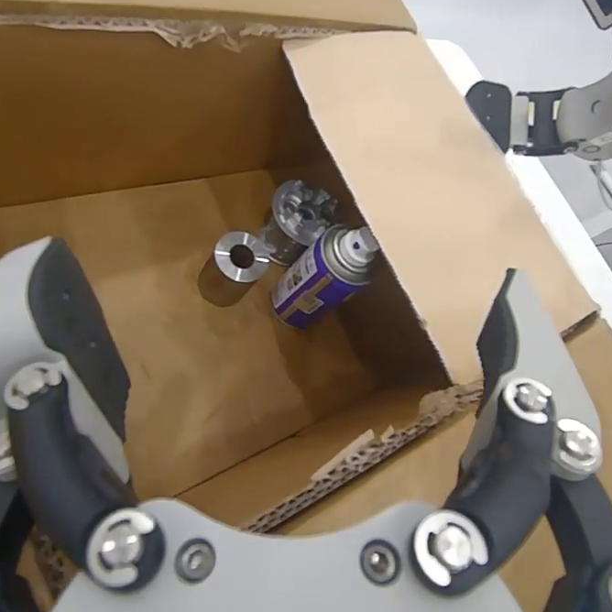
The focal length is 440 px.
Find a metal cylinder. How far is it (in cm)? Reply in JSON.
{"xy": [238, 261], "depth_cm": 31.2}
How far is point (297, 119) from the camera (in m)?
0.36
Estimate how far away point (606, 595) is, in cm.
6.0
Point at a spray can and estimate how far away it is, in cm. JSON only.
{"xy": [333, 271], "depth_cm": 26.7}
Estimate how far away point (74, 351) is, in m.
0.09
